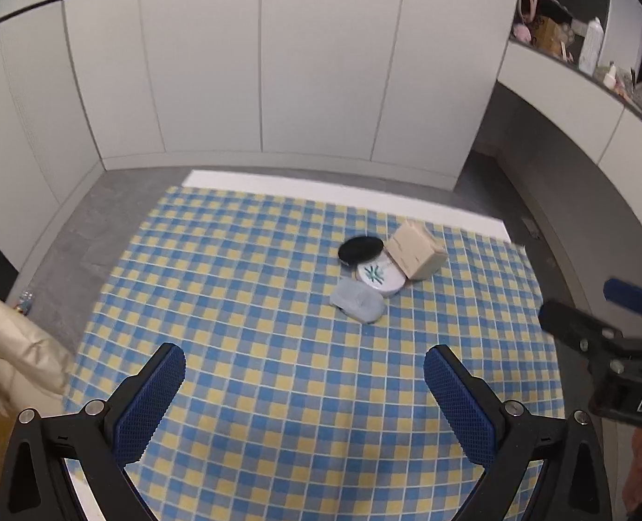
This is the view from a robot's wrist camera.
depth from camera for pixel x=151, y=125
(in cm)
100.0 centimetres

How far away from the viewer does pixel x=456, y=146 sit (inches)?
42.4 inches

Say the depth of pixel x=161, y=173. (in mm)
1147 millimetres

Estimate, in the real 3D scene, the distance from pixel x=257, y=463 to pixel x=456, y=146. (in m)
1.286 metres

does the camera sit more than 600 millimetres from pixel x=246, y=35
yes

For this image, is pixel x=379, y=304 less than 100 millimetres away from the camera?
no

